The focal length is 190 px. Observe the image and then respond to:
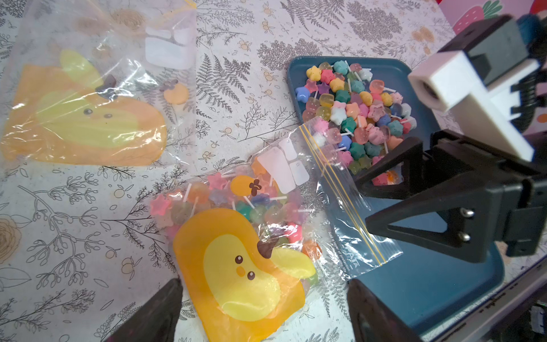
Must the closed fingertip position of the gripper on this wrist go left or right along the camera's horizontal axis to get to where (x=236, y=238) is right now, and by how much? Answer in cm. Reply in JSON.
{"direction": "left", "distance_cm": 2.9}

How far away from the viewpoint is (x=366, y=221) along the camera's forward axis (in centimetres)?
17.6

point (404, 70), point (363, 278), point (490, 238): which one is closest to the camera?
point (490, 238)

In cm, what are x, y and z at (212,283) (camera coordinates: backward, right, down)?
(-16.9, -4.8, 8.9)

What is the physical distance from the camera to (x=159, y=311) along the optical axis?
0.074 m

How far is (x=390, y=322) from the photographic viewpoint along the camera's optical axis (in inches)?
2.59

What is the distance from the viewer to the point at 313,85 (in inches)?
11.40

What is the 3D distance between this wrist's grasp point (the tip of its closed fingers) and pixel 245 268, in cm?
8.8

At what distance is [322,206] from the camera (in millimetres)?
236

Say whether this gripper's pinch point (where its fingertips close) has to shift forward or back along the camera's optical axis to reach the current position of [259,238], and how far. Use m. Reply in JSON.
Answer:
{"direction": "forward", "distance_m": 0.094}

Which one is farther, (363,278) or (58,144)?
(363,278)

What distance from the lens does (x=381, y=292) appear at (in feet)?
0.759

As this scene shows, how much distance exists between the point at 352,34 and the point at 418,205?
1.175ft

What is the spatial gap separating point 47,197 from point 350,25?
51.2 cm

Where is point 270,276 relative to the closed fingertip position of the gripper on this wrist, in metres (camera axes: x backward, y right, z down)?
(-0.085, 0.003, 0.037)

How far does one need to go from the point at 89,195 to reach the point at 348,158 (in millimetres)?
293

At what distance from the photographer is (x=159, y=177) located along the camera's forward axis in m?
0.206

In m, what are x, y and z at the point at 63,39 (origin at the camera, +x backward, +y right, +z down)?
(-0.221, -0.235, -0.150)

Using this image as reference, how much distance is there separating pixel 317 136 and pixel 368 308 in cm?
20.1

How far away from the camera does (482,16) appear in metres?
0.467

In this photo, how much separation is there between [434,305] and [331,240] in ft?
0.530

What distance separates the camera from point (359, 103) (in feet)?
0.959

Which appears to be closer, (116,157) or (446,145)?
(446,145)

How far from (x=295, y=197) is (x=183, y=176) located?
129mm

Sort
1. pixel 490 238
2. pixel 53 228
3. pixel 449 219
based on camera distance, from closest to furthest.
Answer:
pixel 490 238
pixel 449 219
pixel 53 228

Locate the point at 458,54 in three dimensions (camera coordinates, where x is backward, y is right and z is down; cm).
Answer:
(-11.4, 11.4, -6.8)

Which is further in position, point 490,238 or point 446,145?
point 446,145
